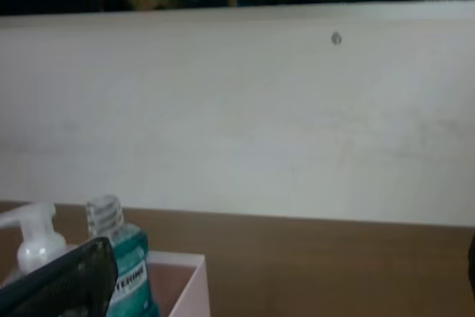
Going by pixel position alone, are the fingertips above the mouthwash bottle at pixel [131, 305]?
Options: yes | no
yes
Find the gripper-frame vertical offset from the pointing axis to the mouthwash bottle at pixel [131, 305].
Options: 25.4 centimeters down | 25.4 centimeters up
25.4 centimeters down
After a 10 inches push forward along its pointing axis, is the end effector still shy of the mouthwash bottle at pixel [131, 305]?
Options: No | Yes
No
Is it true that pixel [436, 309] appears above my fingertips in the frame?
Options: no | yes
no
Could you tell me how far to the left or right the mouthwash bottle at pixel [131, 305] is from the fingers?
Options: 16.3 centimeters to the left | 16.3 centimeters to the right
16.3 centimeters to the left
